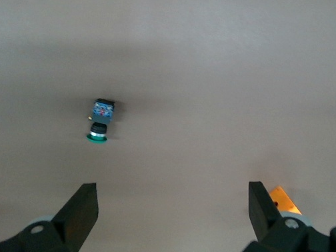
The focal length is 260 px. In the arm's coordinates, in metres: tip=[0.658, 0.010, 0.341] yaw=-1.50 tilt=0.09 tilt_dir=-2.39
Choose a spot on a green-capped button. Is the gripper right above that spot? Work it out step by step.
Green-capped button: pixel (100, 122)
Going straight down, the gripper lands at: (172, 91)
Gap right in the picture ≈ -0.135 m
Gap up in the picture ≈ -0.050 m
Picture right, in the arm's axes = (cos(yaw), sin(yaw)) = (cos(-1.50), sin(-1.50)) = (0.071, -0.997)
Picture up, in the arm's axes = (-sin(yaw), cos(yaw)) = (0.997, 0.071)
Move = gap right × picture right + gap up × picture up = -0.135 × (0.071, -0.997) + (-0.050) × (0.997, 0.071) = (-0.059, 0.131) m
Target = tip + move = (0.658, 0.010) + (-0.059, 0.131) = (0.599, 0.141) m
Distance to move = √((-0.059)² + 0.131²) = 0.144 m
Lined up (within 0.02 m)? 0.144 ≥ 0.02, so no
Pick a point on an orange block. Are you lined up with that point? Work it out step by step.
Orange block: pixel (283, 200)
Going straight down, the gripper lands at: (172, 91)
Gap right in the picture ≈ 0.220 m
Gap up in the picture ≈ -0.226 m
Picture right, in the arm's axes = (cos(yaw), sin(yaw)) = (cos(-1.50), sin(-1.50)) = (0.071, -0.997)
Picture up, in the arm's axes = (-sin(yaw), cos(yaw)) = (0.997, 0.071)
Move = gap right × picture right + gap up × picture up = 0.220 × (0.071, -0.997) + (-0.226) × (0.997, 0.071) = (-0.210, -0.235) m
Target = tip + move = (0.658, 0.010) + (-0.210, -0.235) = (0.448, -0.225) m
Distance to move = √((-0.210)² + (-0.235)²) = 0.315 m
Lined up (within 0.02 m)? 0.315 ≥ 0.02, so no
